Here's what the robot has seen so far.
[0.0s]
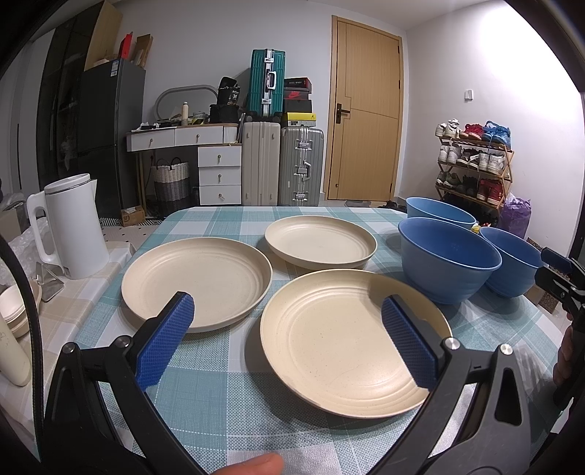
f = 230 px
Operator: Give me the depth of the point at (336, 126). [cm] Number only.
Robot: 249.7
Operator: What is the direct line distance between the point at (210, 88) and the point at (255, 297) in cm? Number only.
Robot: 247.0
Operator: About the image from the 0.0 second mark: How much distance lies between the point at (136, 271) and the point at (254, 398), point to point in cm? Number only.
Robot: 25.4
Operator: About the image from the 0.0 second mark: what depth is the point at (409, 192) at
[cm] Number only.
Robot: 275.8
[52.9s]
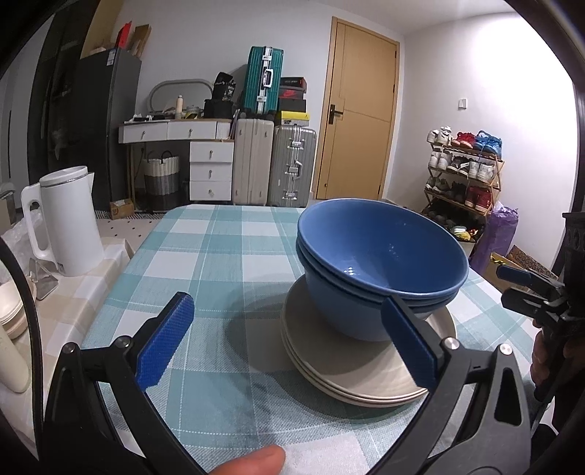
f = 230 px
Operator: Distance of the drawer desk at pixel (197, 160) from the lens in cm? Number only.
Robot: 185.0
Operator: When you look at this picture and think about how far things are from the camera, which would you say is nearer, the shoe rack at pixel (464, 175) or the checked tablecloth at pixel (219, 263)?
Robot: checked tablecloth
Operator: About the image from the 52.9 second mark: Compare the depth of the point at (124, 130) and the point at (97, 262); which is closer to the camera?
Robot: point at (97, 262)
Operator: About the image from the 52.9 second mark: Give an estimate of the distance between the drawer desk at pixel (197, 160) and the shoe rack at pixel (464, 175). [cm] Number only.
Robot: 242.6
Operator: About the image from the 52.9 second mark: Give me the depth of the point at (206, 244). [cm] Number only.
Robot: 45.9
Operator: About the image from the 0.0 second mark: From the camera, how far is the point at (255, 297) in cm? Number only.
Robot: 29.0
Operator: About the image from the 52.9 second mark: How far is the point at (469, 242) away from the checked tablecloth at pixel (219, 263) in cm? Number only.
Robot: 174.8
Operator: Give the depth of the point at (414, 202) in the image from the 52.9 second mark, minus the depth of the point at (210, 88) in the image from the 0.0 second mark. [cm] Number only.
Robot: 59.5
